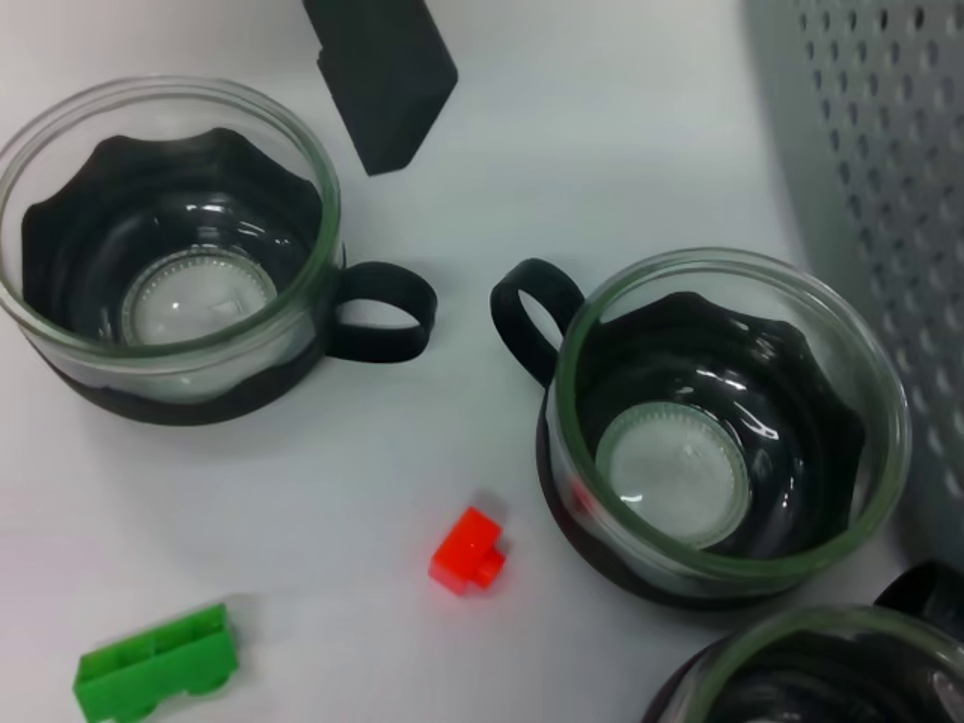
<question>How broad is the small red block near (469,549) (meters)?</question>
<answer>0.015 meters</answer>
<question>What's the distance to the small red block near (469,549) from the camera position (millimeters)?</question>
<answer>207 millimeters</answer>
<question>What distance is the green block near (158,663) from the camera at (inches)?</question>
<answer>7.5 inches</answer>
